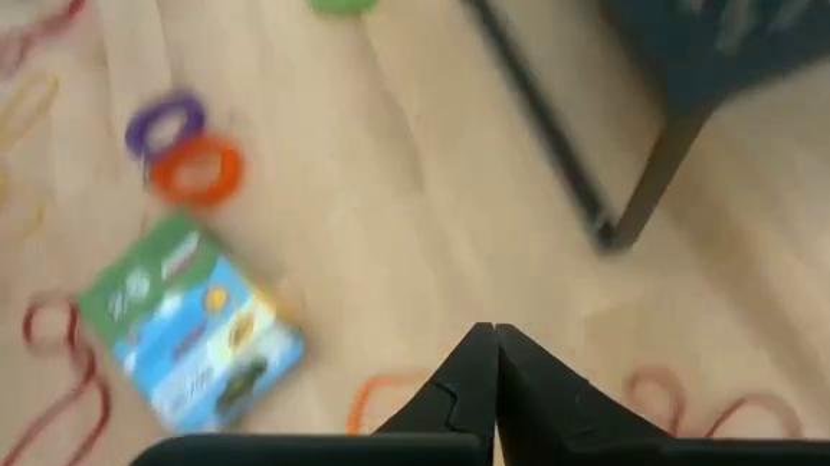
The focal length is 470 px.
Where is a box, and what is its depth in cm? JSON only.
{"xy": [193, 331], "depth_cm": 23.4}
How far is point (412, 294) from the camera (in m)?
0.251
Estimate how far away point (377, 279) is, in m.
0.256
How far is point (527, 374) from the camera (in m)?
0.078
